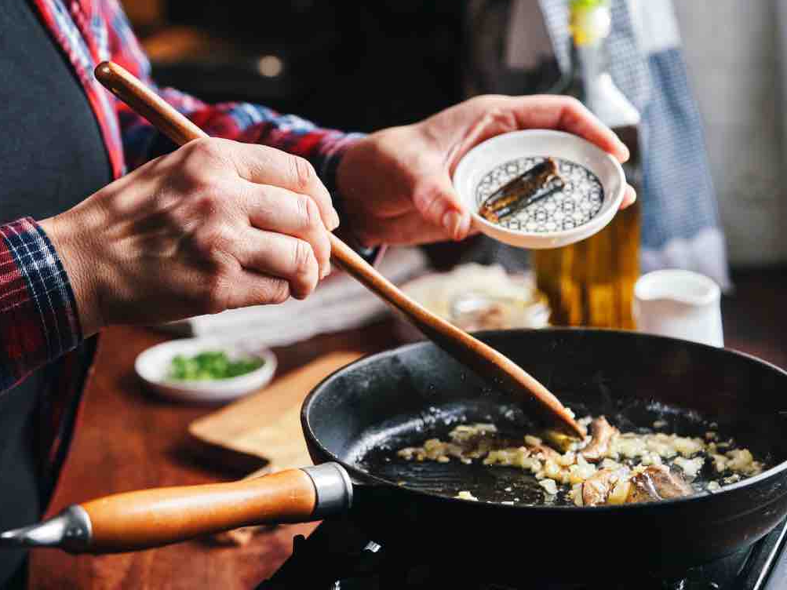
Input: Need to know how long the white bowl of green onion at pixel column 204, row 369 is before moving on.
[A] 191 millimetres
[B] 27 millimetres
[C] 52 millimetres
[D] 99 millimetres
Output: [D] 99 millimetres
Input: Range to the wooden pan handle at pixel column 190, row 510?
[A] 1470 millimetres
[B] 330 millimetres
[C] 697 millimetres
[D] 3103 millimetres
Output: [C] 697 millimetres
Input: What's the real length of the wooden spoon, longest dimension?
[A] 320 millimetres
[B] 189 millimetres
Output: [A] 320 millimetres
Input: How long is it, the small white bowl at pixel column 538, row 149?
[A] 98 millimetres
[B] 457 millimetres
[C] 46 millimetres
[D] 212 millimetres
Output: [A] 98 millimetres
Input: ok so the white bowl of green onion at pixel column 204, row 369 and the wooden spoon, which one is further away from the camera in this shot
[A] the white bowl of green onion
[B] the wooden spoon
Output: [A] the white bowl of green onion
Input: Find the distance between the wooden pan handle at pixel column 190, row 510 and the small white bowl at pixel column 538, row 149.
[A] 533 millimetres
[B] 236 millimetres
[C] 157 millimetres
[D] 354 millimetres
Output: [D] 354 millimetres
